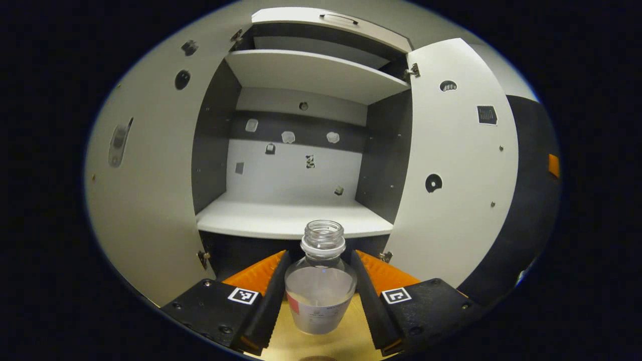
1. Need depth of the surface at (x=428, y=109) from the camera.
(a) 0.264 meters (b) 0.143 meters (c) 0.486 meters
(a)
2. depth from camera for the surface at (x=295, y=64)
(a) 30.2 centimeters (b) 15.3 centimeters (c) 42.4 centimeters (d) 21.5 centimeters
(a)
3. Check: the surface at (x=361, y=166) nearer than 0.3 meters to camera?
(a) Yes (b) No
(b)
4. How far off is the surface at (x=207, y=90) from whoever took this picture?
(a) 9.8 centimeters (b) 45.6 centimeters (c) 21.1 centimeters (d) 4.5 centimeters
(c)
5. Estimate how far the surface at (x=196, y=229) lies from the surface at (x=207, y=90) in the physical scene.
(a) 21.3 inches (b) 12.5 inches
(b)
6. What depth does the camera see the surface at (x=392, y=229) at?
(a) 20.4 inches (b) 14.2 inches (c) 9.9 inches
(b)
